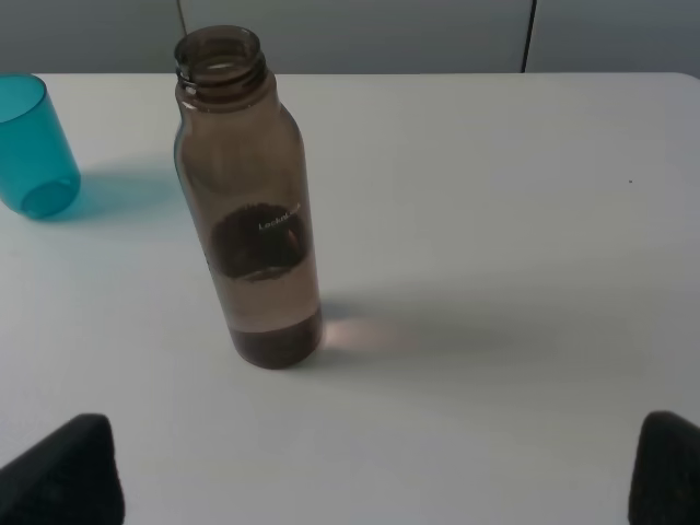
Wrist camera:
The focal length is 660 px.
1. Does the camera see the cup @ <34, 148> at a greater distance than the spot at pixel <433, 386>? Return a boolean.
True
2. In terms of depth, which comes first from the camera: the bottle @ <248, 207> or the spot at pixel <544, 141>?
The bottle @ <248, 207>
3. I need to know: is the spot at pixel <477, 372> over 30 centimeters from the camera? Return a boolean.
True
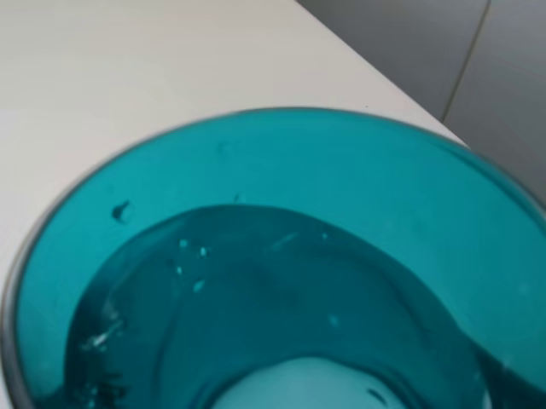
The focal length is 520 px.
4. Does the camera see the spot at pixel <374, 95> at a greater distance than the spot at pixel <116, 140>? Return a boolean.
True
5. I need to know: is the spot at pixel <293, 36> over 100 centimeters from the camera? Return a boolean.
False
